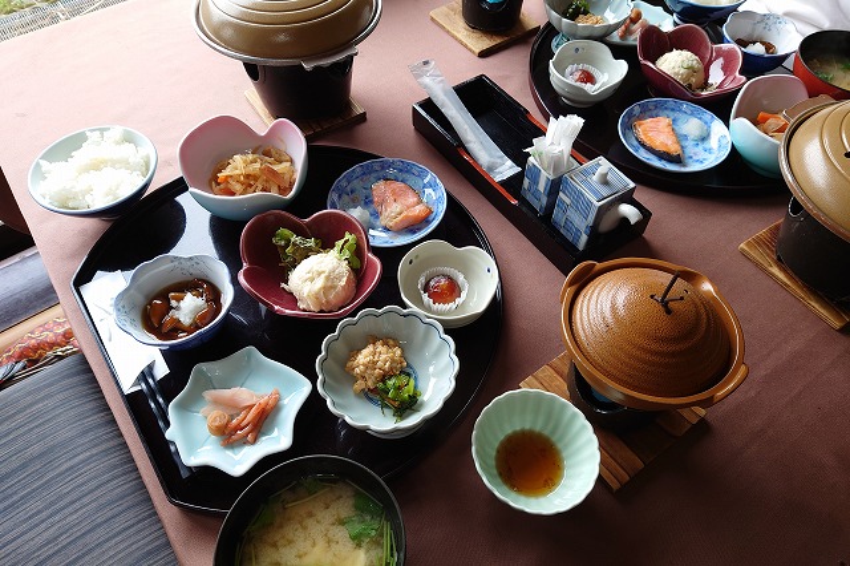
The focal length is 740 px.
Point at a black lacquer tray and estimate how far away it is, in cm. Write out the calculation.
Pixel: (279, 332)
Opposite edges: (76, 273), (474, 392)
Size in the image = √((474 − 76)² + (392 − 273)²) = 415 px
Real size ≈ 40.2 cm
Depth = focal length × real size ÷ size in the image = 740 × 40.2 ÷ 415 = 71.7 cm
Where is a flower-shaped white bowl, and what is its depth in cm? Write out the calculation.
Pixel: (227, 379)
Opposite edges: (175, 444), (302, 375)
Size in the image = √((302 − 175)² + (444 − 375)²) = 145 px
Real size ≈ 12.5 cm
Depth = focal length × real size ÷ size in the image = 740 × 12.5 ÷ 145 = 63.8 cm
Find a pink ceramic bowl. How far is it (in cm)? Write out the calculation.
Pixel: (270, 267)
Opposite edges: (242, 259), (377, 258)
Size in the image = √((377 − 242)² + (259 − 258)²) = 135 px
Real size ≈ 13.6 cm
Depth = focal length × real size ÷ size in the image = 740 × 13.6 ÷ 135 = 74.5 cm
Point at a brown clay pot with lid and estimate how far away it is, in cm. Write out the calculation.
Pixel: (651, 334)
Opposite edges: (561, 294), (745, 376)
Size in the image = √((745 − 561)² + (376 − 294)²) = 201 px
Real size ≈ 15.5 cm
Depth = focal length × real size ÷ size in the image = 740 × 15.5 ÷ 201 = 57.1 cm
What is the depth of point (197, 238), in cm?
78.2
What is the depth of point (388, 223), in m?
0.794
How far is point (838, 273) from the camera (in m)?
0.721
